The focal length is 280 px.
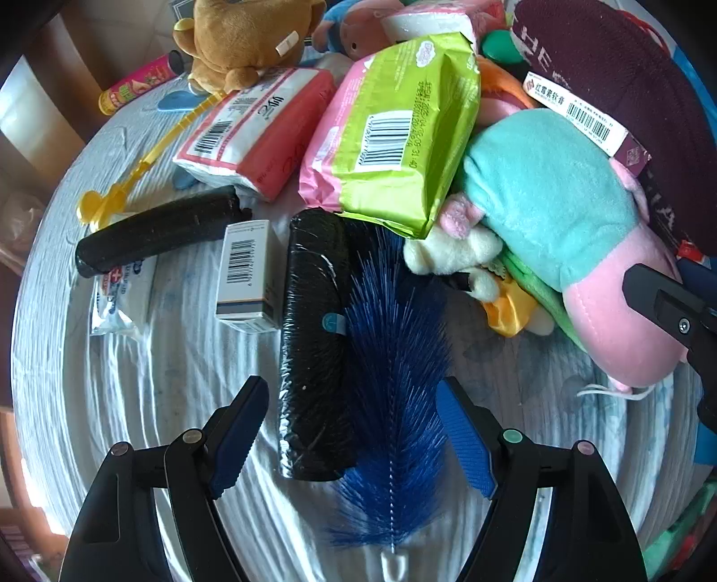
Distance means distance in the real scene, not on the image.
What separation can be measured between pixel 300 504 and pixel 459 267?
165 mm

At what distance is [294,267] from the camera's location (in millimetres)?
147

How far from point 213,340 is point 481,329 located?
0.569 feet

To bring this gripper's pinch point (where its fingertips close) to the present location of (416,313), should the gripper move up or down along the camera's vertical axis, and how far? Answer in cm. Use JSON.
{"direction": "up", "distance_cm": 3.1}

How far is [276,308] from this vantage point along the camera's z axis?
159 mm

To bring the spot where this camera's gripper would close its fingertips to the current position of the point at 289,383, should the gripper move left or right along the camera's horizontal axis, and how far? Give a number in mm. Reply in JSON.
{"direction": "left", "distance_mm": 31}

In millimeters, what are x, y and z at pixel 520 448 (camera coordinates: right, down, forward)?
(49, 42, 63)

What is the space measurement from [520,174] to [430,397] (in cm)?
12.1

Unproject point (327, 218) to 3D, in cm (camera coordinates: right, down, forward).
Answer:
(-1.5, -5.1, 15.4)

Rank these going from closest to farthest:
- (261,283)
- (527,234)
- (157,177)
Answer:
(527,234)
(261,283)
(157,177)

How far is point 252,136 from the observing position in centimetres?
14.8

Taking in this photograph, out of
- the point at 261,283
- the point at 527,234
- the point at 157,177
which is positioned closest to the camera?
the point at 527,234

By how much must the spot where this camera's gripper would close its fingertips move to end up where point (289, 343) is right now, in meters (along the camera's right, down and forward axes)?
(-0.032, -0.016, 0.007)

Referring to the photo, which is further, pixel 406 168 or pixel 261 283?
pixel 261 283

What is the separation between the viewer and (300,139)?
0.171 metres

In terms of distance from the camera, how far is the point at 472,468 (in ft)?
0.229

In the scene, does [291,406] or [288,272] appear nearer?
[291,406]

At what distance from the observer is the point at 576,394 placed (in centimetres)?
14.4

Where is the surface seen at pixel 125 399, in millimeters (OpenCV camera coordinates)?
(-178, 73, 152)

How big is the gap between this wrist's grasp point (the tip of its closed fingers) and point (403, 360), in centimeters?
2.7

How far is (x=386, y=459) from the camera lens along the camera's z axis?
0.403 ft

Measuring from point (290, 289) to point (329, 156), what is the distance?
0.271 ft

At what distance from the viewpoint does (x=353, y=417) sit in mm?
127

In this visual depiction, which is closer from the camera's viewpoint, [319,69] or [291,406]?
[291,406]

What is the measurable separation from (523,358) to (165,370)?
24.5 centimetres

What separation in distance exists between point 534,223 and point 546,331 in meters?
0.074

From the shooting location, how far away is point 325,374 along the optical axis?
130 mm
